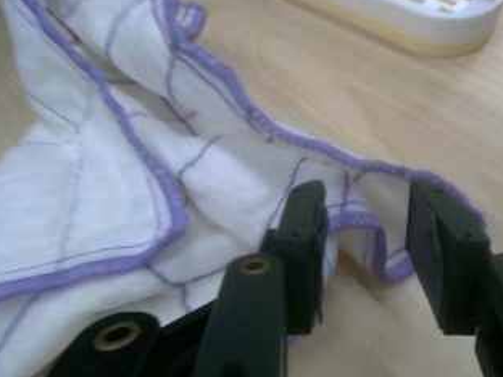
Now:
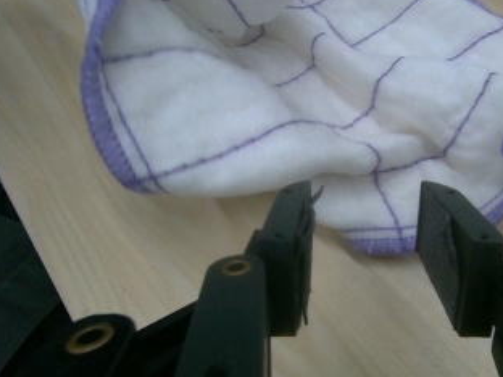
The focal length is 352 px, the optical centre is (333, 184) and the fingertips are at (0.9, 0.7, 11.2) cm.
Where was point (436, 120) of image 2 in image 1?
[242, 216]
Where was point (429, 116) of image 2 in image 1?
[235, 213]
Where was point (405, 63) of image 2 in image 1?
[214, 150]
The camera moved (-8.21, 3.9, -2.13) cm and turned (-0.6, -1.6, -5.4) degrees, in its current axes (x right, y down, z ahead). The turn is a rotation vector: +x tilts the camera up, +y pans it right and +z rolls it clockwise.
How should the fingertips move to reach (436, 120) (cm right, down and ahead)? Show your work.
Match in image 1: (242, 216)
Lens distortion: small
Corrected for the turn = (242, 216) rotated by (0.6, 1.6, 5.4) degrees = (250, 204)
Disparity in x = 250 - 436 = -186 px
Pixels from centre = 250 - 333 = -83 px
Depth = (focal length * move right - pixels from centre * move ahead) / disparity = (352 * (-8.21) - (-83) * (-2.13)) / (-186) = (-2889.92 - 176.79) / (-186) = -3066.71 / (-186) = 16.5 cm
Right of the camera = (x - centre x) * depth / focal length = (436 - 333) * 16.5 / 352 = 4.8 cm
Down from the camera = (y - centre y) * depth / focal length = (120 - 184) * 16.5 / 352 = -3.0 cm
Offset = (right, down, depth) - fingertips = (4.8, -3.0, 16.5) - (0.9, 0.7, 11.2) = (3.9, -3.7, 5.3) cm
Would closing now pinch that exact spot? no
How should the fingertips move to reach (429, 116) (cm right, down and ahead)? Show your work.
Match in image 1: (235, 213)
Lens distortion: small
Corrected for the turn = (235, 213) rotated by (0.6, 1.6, 5.4) degrees = (243, 200)
Disparity in x = 243 - 429 = -186 px
Pixels from centre = 243 - 333 = -90 px
Depth = (focal length * move right - pixels from centre * move ahead) / disparity = (352 * (-8.21) - (-90) * (-2.13)) / (-186) = (-2889.92 - 191.7) / (-186) = -3081.62 / (-186) = 16.6 cm
Right of the camera = (x - centre x) * depth / focal length = (429 - 333) * 16.6 / 352 = 4.5 cm
Down from the camera = (y - centre y) * depth / focal length = (116 - 184) * 16.6 / 352 = -3.2 cm
Offset = (right, down, depth) - fingertips = (4.5, -3.2, 16.6) - (0.9, 0.7, 11.2) = (3.6, -3.9, 5.4) cm
Would closing now pinch that exact spot? no
